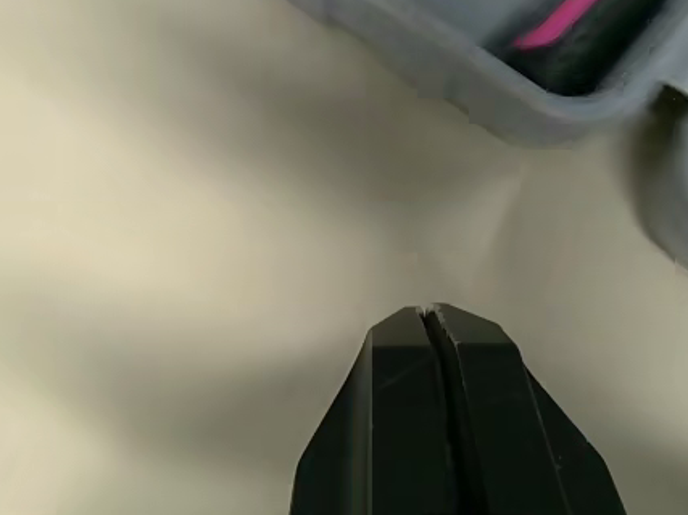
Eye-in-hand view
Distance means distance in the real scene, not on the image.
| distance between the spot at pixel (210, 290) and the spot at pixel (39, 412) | 3.5 cm. |
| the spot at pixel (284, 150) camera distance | 11.7 cm. |
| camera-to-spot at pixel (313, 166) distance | 11.6 cm. |
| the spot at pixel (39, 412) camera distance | 10.7 cm. |
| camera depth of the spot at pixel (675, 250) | 10.8 cm. |
